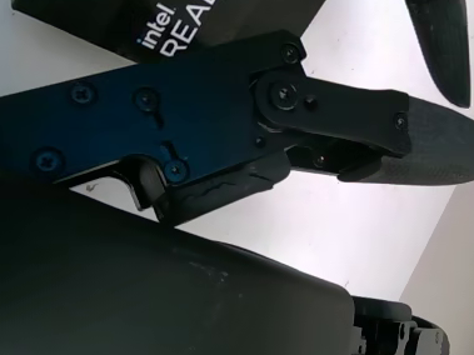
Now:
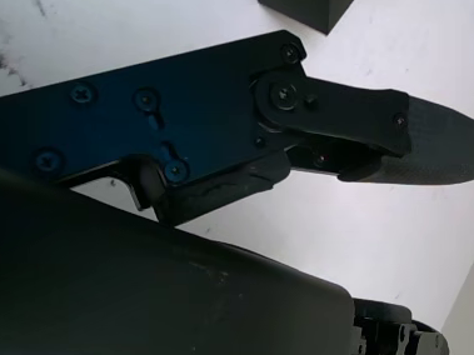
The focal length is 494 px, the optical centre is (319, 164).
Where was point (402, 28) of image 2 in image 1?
[345, 30]
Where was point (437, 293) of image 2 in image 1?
[386, 280]
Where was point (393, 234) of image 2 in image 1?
[339, 228]
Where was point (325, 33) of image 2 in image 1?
hidden
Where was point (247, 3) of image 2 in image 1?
hidden
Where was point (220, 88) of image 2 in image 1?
on the gripper
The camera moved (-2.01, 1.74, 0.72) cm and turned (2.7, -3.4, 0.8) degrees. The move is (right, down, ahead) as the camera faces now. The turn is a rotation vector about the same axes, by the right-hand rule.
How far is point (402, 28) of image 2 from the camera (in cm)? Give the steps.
In image 1: (345, 30)
Lens distortion: small
With the camera's turn undone = (345, 30) rotated by (-2.7, 3.4, -0.8) degrees = (372, 54)
Shift in x = 372 - 402 = -30 px
Pixels from centre = 372 - 319 = 53 px
Depth = (focal length * move right - pixels from centre * move ahead) / shift = (494 * (-2.01) - 53 * 0.72) / (-30) = (-992.94 - 38.16) / (-30) = -1031.1 / (-30) = 34.4 cm
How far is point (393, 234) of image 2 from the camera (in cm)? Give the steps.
In image 1: (339, 228)
Lens distortion: small
With the camera's turn undone = (339, 228) rotated by (-2.7, 3.4, -0.8) degrees = (370, 252)
Shift in x = 370 - 393 = -23 px
Pixels from centre = 370 - 319 = 51 px
Depth = (focal length * move right - pixels from centre * move ahead) / shift = (494 * (-2.01) - 51 * 0.72) / (-23) = (-992.94 - 36.72) / (-23) = -1029.66 / (-23) = 44.8 cm
